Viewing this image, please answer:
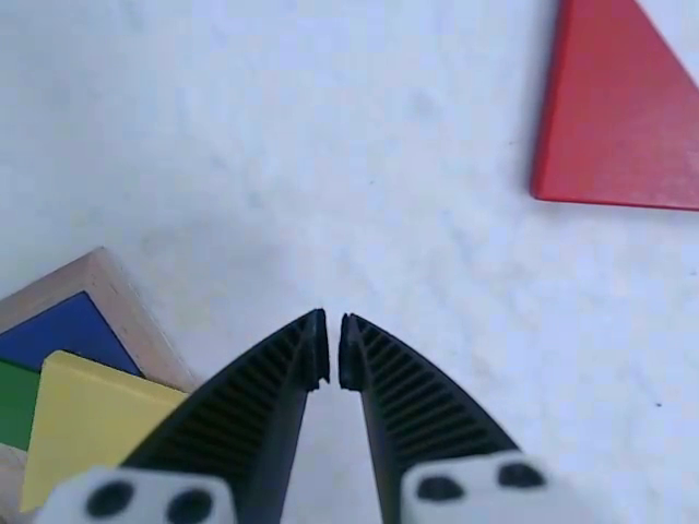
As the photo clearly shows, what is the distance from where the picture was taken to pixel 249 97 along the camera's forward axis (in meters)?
0.14

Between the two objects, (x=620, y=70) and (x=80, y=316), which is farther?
(x=80, y=316)

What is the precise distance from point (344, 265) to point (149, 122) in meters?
0.07

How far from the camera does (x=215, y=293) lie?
0.544 feet

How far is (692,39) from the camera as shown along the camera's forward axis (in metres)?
0.12

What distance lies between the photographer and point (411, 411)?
3.76 inches

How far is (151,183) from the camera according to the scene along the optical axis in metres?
0.16

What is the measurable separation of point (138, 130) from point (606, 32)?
0.13 m

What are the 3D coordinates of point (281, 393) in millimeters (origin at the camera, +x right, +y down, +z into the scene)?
(-13, 28, 101)

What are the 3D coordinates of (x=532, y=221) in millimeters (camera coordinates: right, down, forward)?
(55, -10, 144)

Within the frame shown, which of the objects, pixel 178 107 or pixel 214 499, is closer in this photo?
pixel 214 499

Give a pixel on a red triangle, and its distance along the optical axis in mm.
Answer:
[624, 120], 128 mm

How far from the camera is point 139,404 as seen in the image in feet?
0.54

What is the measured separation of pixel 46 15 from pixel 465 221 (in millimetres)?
137

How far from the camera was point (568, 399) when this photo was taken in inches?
6.29

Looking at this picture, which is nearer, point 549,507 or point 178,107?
point 549,507

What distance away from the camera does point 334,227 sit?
15.3cm

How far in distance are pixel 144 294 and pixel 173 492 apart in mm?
107
